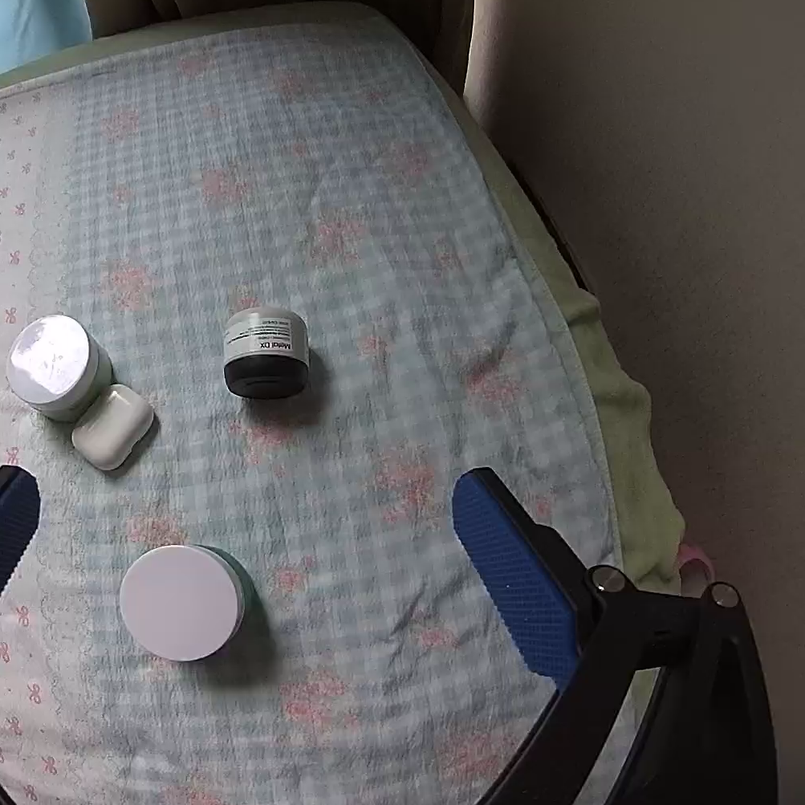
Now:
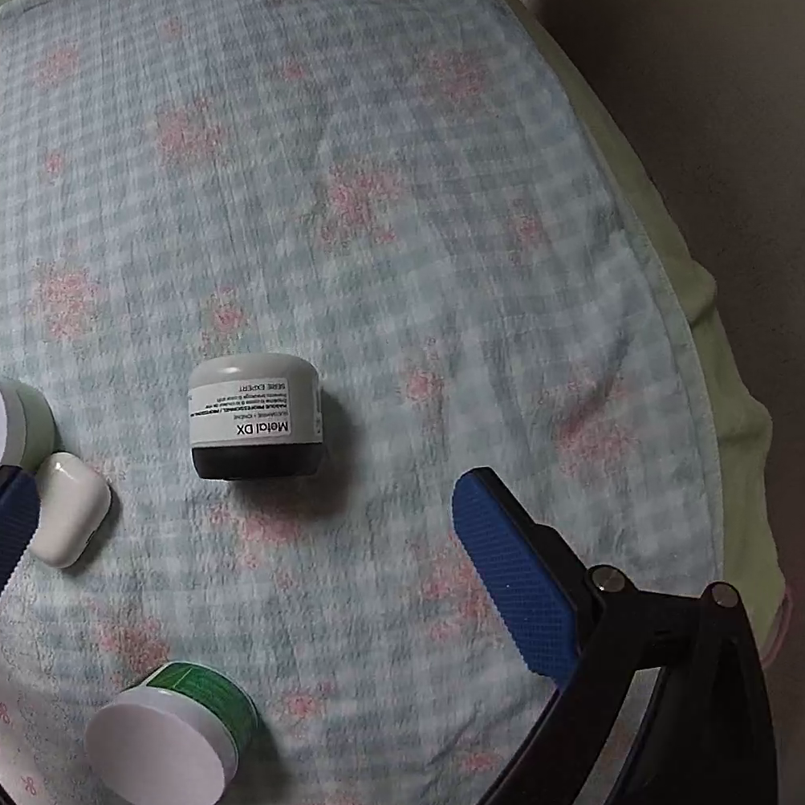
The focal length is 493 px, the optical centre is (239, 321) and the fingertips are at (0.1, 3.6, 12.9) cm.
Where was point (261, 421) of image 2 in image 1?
[274, 340]
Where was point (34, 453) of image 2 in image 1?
[97, 387]
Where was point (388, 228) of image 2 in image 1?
[354, 252]
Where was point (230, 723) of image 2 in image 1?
[238, 581]
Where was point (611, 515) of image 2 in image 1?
[509, 436]
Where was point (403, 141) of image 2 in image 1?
[367, 201]
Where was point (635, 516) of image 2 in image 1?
[528, 440]
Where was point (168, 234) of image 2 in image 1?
[208, 247]
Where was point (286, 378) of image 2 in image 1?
[289, 320]
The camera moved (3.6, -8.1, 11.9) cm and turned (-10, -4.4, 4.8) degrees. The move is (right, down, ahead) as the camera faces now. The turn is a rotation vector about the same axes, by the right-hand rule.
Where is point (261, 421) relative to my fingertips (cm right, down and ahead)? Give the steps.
Match in image 1: (274, 340)
Lens distortion: small
Corrected for the turn = (274, 340) rotated by (10, 4.4, -4.8) degrees = (311, 249)
Disparity in y = 249 - 421 = -172 px
Pixels from centre = 249 - 321 = -72 px
Depth = (focal length * move down - pixels from centre * move ahead) / disparity = (493 * (-8.1) - (-72) * 11.9) / (-172) = (-3993.3 - (-856.8)) / (-172) = -3136.5 / (-172) = 18.2 cm
Right of the camera = (x - centre x) * depth / focal length = (261 - 239) * 18.2 / 493 = 0.8 cm
Down from the camera = (y - centre y) * depth / focal length = (421 - 321) * 18.2 / 493 = 3.7 cm
From the fingertips = (right, down, depth) - fingertips = (0.8, 3.7, 18.2) - (0.1, 3.6, 12.9) = (0.7, 0.1, 5.3) cm
Between the fingers? no
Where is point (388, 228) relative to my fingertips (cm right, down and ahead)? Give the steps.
Match in image 1: (354, 252)
Lens distortion: small
Corrected for the turn = (354, 252) rotated by (10, 4.4, -4.8) degrees = (390, 147)
Disparity in y = 147 - 228 = -81 px
Pixels from centre = 147 - 321 = -174 px
Depth = (focal length * move down - pixels from centre * move ahead) / disparity = (493 * (-8.1) - (-174) * 11.9) / (-81) = (-3993.3 - (-2070.6)) / (-81) = -1922.7 / (-81) = 23.7 cm
Right of the camera ~ 7.5 cm
Down from the camera ~ -4.7 cm
From the fingertips = (right, down, depth) - fingertips = (7.5, -4.7, 23.7) - (0.1, 3.6, 12.9) = (7.4, -8.3, 10.8) cm
Between the fingers? no
